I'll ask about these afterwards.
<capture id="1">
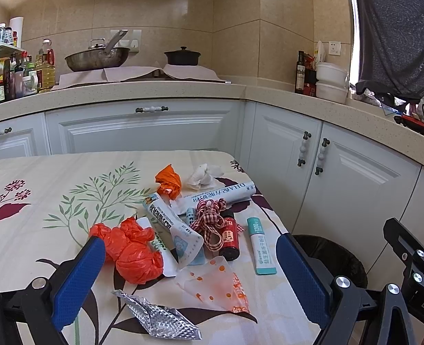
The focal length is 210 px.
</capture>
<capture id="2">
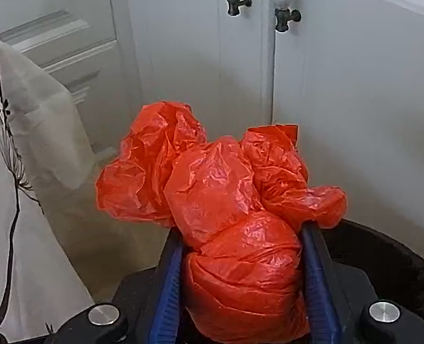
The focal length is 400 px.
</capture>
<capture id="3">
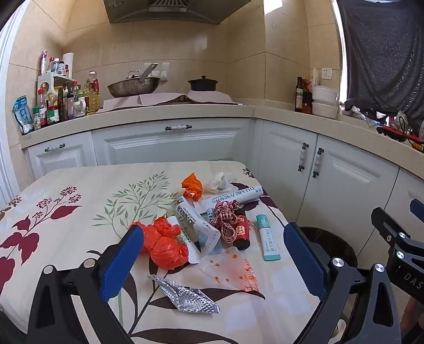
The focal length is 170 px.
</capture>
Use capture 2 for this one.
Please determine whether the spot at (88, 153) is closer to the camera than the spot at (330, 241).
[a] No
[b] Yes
a
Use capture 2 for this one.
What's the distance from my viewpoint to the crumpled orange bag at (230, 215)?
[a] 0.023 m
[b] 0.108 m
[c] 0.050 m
b
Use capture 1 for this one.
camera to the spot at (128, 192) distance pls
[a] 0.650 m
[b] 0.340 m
b
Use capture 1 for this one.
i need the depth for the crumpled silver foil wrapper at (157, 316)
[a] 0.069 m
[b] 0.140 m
b
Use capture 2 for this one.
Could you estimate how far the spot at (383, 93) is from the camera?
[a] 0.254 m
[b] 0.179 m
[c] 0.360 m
c
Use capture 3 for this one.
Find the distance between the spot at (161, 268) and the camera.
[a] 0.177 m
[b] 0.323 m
a
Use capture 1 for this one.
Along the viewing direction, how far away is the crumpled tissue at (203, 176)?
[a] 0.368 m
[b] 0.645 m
a
